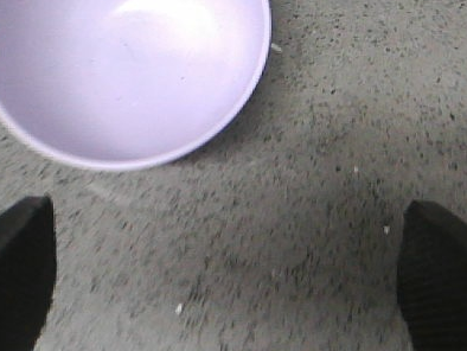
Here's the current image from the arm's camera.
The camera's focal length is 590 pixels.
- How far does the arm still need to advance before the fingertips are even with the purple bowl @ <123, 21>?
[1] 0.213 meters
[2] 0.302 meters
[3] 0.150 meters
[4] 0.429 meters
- 1
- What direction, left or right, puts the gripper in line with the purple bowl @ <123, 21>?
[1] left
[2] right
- 1
